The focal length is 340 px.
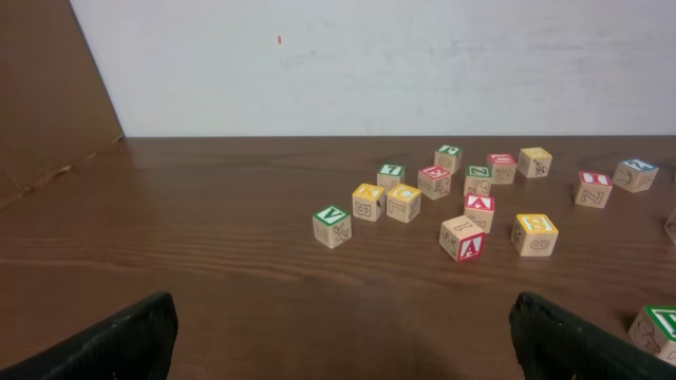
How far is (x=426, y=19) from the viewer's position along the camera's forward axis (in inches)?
20.16

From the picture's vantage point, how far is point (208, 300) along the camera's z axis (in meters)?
0.313

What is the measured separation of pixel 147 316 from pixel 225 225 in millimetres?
341

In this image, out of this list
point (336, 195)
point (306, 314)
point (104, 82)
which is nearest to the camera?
point (306, 314)

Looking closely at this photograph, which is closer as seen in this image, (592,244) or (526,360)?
(526,360)

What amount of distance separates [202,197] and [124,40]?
1.155ft

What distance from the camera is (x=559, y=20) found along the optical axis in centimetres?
49.0

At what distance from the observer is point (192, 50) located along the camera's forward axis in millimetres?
584

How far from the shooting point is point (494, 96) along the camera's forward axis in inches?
21.85

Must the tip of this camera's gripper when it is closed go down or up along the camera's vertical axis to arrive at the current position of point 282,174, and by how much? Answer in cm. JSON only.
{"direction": "up", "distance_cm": 5.7}

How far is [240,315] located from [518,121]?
522 millimetres

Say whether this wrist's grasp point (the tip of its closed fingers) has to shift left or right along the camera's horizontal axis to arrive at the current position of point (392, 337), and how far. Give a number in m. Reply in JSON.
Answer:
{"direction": "right", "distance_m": 0.042}

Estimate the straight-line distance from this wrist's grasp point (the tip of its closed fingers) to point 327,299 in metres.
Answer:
0.222

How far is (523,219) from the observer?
339 mm

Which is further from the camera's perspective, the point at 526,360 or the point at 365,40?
the point at 365,40

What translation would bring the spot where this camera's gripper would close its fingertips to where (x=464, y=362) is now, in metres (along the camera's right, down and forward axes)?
(0.091, 0.092, 0.154)

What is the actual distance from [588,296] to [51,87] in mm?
768

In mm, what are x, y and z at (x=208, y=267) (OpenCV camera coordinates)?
(-135, 79, 351)

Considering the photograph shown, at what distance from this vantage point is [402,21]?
51.8 cm

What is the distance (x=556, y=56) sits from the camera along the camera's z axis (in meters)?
0.514

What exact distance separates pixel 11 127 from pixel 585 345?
0.684 meters

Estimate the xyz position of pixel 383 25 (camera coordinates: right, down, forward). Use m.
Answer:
(0.067, -0.253, 0.524)

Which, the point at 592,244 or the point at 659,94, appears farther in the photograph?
the point at 659,94

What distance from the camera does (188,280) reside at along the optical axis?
337mm

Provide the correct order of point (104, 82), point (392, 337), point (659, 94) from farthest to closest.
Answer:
point (104, 82) → point (659, 94) → point (392, 337)

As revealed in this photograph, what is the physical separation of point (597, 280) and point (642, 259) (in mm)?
63

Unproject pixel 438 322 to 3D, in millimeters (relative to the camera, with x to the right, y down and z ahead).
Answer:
(80, 108, 279)
